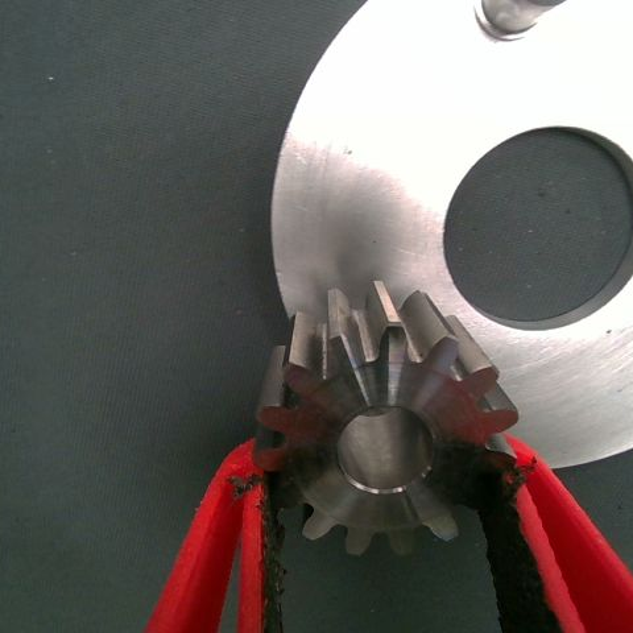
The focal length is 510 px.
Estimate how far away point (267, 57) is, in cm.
12.3
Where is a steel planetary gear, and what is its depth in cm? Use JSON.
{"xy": [381, 389], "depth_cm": 7.6}
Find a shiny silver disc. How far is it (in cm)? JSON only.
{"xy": [413, 92], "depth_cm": 11.7}
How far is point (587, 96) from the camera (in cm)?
11.5
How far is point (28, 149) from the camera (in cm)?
13.4
